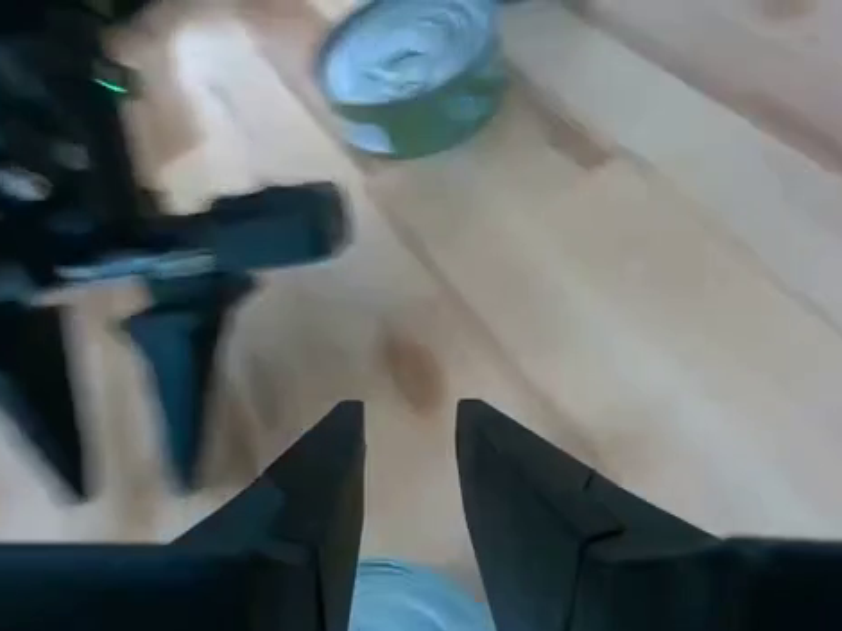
Verify: TCP axis passes within 4 cm of the green-labelled tin near (409, 65). (Y/N)
N.
How far does the hand have to reach forward to get level with the green-labelled tin near (409, 65)?
Approximately 17.0 cm.
